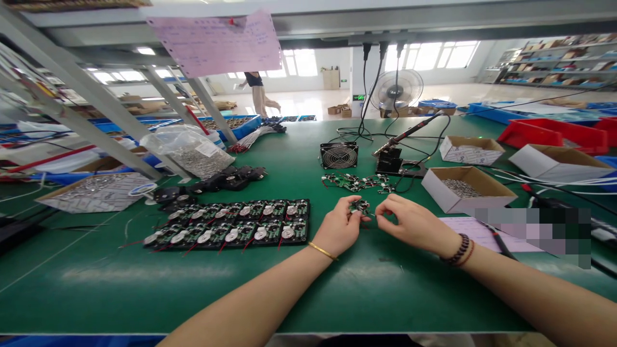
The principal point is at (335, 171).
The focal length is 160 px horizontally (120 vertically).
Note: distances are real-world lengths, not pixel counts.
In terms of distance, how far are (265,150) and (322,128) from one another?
3.129 m

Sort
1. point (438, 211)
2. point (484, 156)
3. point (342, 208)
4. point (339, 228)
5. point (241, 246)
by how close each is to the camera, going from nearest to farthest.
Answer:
point (339, 228) < point (342, 208) < point (241, 246) < point (438, 211) < point (484, 156)

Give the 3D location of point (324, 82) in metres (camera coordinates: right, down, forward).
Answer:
(-0.521, -5.577, 7.338)

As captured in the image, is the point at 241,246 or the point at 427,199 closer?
the point at 241,246

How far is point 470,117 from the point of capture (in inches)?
41.78

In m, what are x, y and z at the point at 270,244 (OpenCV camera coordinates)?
(-0.129, 0.194, 0.307)

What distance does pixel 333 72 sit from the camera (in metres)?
6.807

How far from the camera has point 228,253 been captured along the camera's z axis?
304 mm

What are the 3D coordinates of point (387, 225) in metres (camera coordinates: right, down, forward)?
(0.088, 0.122, 0.261)

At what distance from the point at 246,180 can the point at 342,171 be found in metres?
0.313

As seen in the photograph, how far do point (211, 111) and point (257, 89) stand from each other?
317.1cm

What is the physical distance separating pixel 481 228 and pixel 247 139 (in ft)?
3.056

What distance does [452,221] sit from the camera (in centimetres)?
35.1

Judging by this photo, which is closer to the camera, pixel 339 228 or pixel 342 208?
pixel 339 228

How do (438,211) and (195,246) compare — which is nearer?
(195,246)

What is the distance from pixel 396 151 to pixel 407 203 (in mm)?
314

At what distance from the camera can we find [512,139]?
2.103ft

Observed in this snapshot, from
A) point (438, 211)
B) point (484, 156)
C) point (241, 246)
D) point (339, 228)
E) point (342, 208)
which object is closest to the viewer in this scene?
point (339, 228)

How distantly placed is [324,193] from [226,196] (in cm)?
29.0

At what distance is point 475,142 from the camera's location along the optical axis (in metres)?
0.575

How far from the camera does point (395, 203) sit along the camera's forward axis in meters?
0.270

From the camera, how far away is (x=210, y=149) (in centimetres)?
51.7

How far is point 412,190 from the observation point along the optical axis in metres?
0.436
